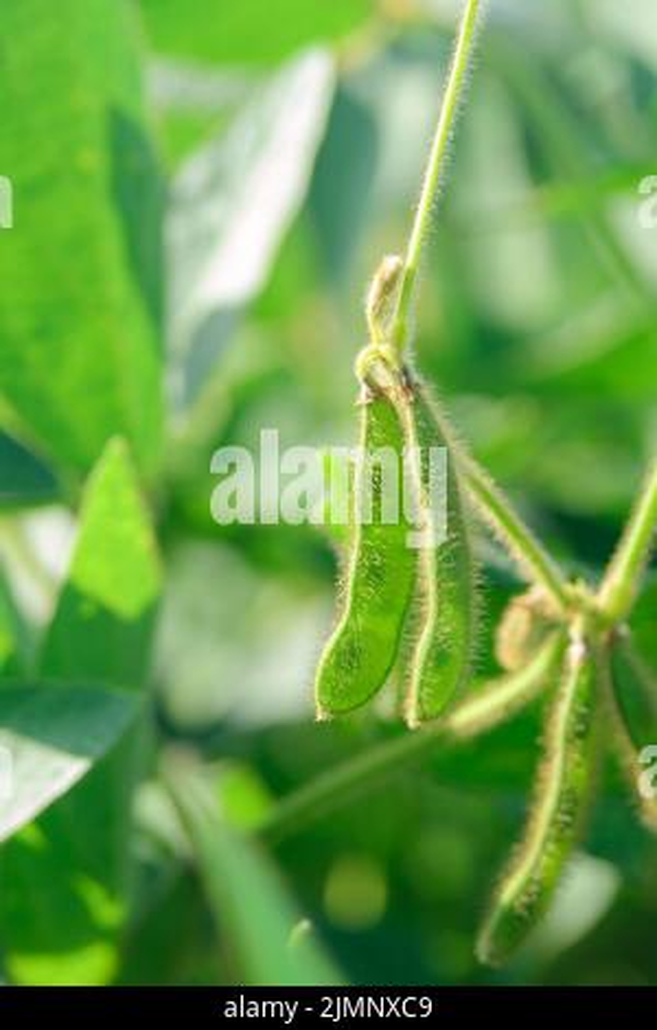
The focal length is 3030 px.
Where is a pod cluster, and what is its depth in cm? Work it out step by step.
Pixel: (404, 564)
Opposite edges: (408, 375), (408, 722)
Size in pixels = 722 - 375 = 347 px
True size ≈ 4.7 cm
Distance from the camera = focal length * true size / size in pixels = 3030 * 4.7 / 347 = 41.0 cm
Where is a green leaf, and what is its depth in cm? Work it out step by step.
Pixel: (239, 209)
Opposite edges: (178, 397), (309, 51)
Size in pixels = sqrt((309 - 178)^2 + (397 - 51)^2) = 370 px
True size ≈ 6.6 cm
Distance from the camera = focal length * true size / size in pixels = 3030 * 6.6 / 370 = 54.0 cm
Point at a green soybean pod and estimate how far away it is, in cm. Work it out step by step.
Pixel: (439, 568)
Opposite edges: (417, 384), (439, 713)
Size in pixels = sqrt((439 - 417)^2 + (713 - 384)^2) = 330 px
True size ≈ 4.5 cm
Distance from the camera = focal length * true size / size in pixels = 3030 * 4.5 / 330 = 41.3 cm
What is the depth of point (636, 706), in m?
0.440
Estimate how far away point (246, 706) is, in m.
0.590
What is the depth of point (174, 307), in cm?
54.1
